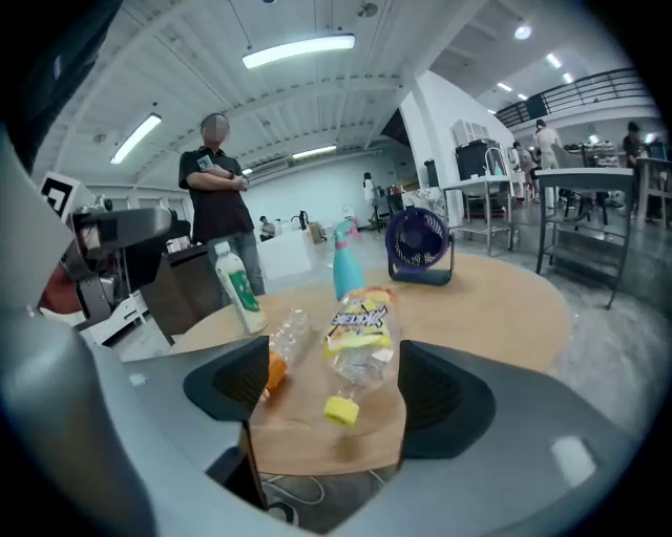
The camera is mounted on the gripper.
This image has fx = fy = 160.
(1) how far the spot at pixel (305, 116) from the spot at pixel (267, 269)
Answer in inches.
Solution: It's about 121.9 in.
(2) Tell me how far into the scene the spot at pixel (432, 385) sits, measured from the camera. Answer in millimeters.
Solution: It's about 39 mm away.
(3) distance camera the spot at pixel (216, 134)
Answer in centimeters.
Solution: 69.4 cm or so.
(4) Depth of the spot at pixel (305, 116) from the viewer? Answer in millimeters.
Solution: About 2510 mm.
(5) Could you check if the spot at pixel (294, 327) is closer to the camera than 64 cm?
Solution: yes
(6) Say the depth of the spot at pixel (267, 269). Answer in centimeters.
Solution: Maybe 224.2 cm.
